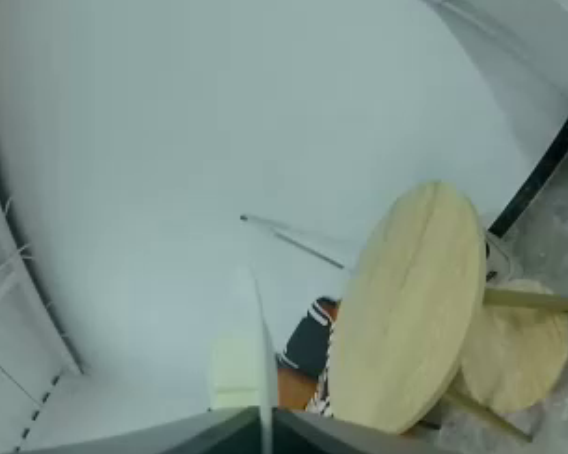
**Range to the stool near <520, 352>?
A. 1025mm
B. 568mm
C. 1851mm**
B.

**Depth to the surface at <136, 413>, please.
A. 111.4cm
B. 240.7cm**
B.

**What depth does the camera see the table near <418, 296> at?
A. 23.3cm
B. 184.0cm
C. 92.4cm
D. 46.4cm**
D.

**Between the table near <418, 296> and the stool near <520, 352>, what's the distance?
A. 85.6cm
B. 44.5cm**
B.

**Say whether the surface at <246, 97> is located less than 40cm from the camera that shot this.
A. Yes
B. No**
B.

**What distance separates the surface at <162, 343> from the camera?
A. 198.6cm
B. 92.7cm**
A.

